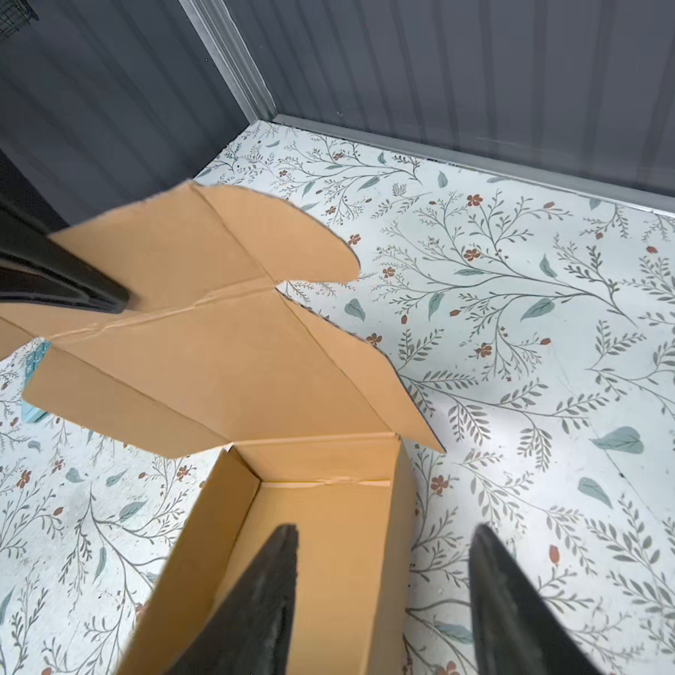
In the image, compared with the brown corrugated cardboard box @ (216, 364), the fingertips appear lower.
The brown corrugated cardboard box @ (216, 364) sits 13.4 cm from the gripper's fingertips.
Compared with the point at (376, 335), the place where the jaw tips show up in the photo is lower.
